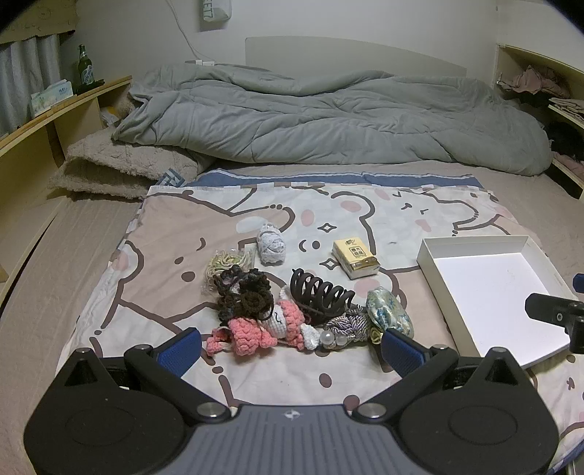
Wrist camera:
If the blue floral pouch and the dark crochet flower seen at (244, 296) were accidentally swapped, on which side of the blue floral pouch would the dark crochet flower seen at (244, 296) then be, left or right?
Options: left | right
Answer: right
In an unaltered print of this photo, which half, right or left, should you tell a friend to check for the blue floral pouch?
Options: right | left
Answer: right
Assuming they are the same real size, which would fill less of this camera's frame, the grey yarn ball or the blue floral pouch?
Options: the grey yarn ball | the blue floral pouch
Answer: the grey yarn ball
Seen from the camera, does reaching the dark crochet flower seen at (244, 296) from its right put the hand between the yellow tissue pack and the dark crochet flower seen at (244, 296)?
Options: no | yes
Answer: yes
